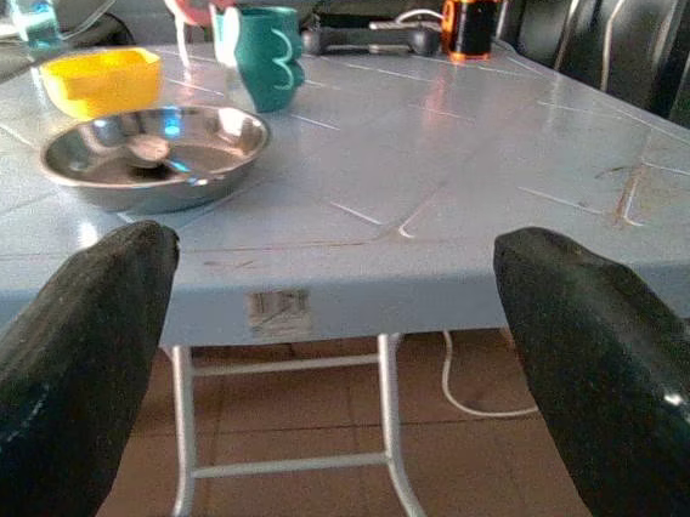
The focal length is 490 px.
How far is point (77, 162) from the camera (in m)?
0.36
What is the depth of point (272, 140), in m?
0.43
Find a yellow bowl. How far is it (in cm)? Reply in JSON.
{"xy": [95, 85], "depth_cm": 42.3}
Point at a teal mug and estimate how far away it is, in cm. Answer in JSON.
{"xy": [259, 46], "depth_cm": 45.0}
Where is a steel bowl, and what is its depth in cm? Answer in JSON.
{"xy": [221, 140], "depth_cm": 39.0}
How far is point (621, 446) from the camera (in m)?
0.06
